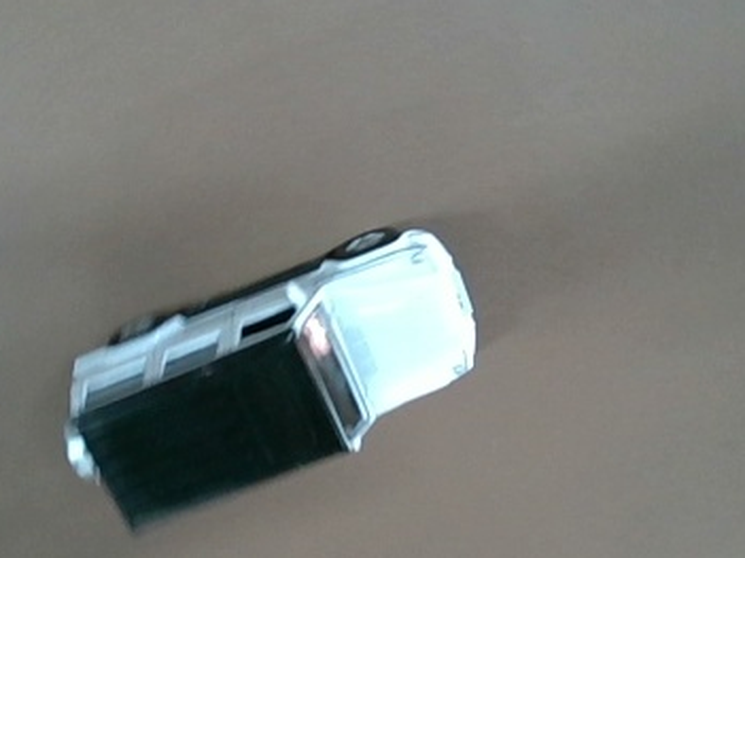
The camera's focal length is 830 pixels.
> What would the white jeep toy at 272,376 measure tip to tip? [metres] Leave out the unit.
0.133
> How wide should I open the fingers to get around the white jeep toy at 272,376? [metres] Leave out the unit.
0.062
